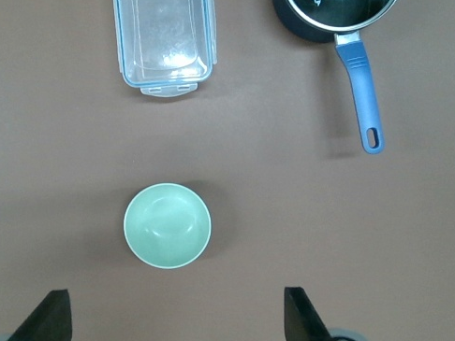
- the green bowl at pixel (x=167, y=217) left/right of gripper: left
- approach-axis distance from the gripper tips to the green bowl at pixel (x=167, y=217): 16.9 inches
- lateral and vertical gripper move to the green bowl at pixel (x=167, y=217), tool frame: 1.7 inches left / 3.1 inches down
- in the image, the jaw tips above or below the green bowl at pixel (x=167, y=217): below
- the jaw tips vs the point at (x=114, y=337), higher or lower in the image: higher
